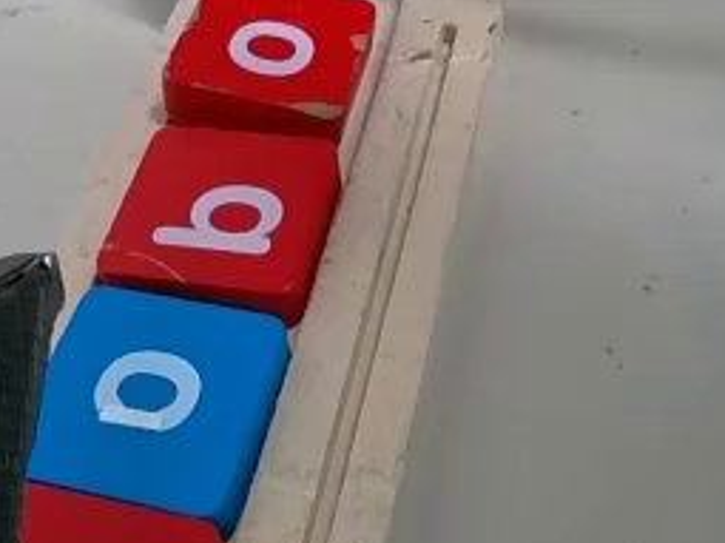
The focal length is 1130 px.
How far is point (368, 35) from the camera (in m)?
0.189
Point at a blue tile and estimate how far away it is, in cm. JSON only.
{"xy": [163, 385], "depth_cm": 14.9}
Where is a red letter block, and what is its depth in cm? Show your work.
Position in the image: (271, 52)
Edges: (180, 41), (358, 78)
Apparent size = √((358 - 180)² + (78 - 41)²) = 182 px
True size ≈ 3.0 cm
Depth = focal length × true size / apparent size = 1130 × 3.0 / 182 = 18.6 cm
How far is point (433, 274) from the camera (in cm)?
16.5
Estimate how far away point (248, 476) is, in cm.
14.3
